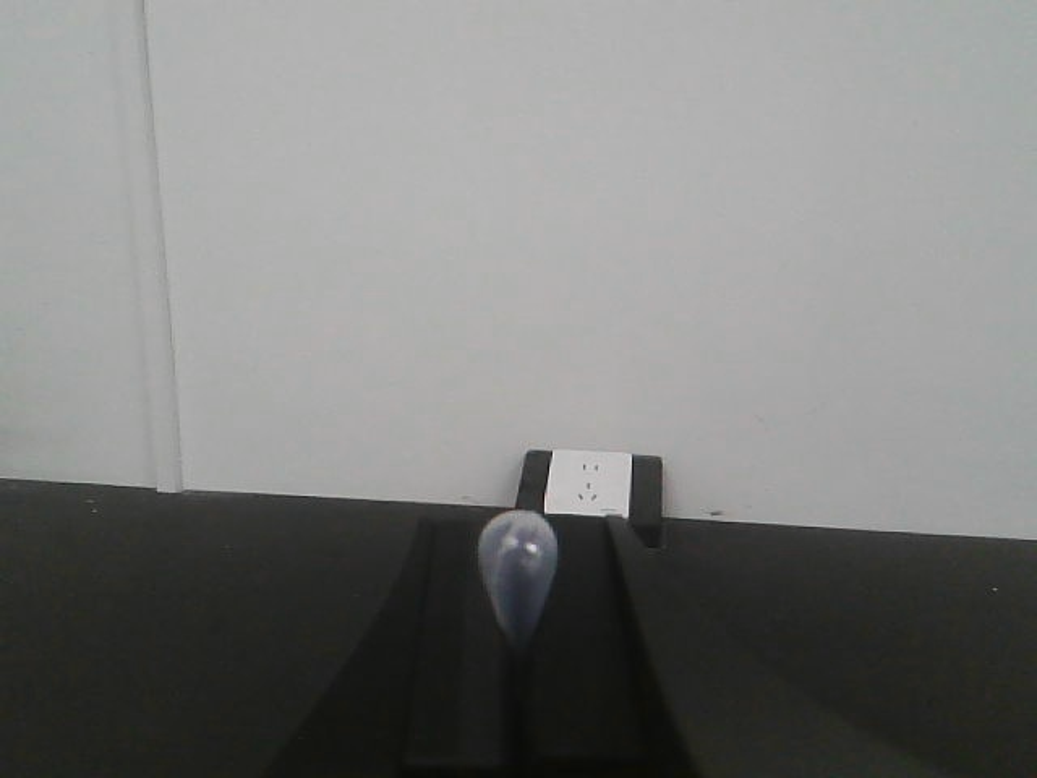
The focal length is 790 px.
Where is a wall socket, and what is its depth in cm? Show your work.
Location: (588, 482)
Opposite edges: (547, 482), (629, 484)
Size in pixels = √((629 - 547)² + (484 - 482)²) = 82 px
Real size ≈ 8.6 cm
Depth = focal length · real size / size in pixels = 790 · 8.6 / 82 = 82.9 cm
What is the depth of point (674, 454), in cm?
85.8
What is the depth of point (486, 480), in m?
0.901
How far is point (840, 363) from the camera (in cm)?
81.0
